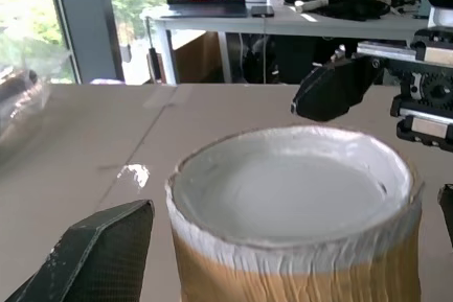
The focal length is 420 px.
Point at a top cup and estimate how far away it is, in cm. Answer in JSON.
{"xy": [296, 281], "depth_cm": 7.5}
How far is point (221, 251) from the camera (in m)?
0.077
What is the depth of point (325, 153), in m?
0.106
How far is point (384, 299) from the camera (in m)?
0.082
